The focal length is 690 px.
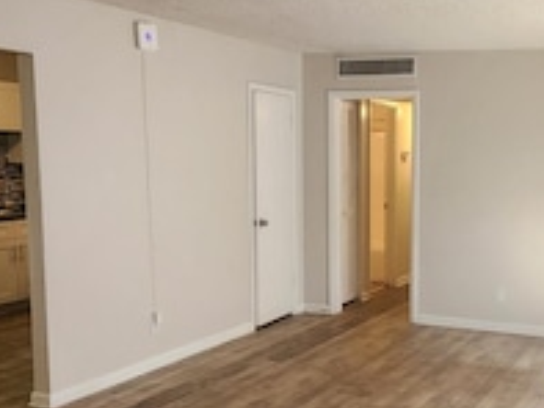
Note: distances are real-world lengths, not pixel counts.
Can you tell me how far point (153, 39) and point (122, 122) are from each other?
1.90ft

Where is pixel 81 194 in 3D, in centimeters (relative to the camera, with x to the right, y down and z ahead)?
(-102, -4, 437)

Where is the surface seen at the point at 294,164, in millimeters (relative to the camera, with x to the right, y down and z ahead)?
(255, -348, 6239)

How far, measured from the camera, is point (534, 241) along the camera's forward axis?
17.2 ft

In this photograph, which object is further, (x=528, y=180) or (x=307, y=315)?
(x=307, y=315)

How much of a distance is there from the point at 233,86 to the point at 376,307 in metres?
2.48

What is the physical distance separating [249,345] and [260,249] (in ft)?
2.84

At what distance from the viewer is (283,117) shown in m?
6.08

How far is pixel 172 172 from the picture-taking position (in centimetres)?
498

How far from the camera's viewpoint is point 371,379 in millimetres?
4451

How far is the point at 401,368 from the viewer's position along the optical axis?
15.2 feet

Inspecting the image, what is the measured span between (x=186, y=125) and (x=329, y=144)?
5.06 ft

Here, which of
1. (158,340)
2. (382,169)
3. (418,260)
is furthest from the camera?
(382,169)

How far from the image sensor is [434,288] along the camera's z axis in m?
5.76

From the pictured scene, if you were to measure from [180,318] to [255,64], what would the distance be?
2.06 meters

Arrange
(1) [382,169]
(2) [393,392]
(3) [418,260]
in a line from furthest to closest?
1. (1) [382,169]
2. (3) [418,260]
3. (2) [393,392]

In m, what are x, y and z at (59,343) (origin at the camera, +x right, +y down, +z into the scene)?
(-1.13, 0.80, 4.28)

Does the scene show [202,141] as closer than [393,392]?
No

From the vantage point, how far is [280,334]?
5.70 m

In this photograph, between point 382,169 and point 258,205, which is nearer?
point 258,205

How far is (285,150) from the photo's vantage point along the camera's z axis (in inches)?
242

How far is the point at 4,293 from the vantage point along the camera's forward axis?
676cm

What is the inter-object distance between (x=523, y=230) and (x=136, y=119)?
298 cm
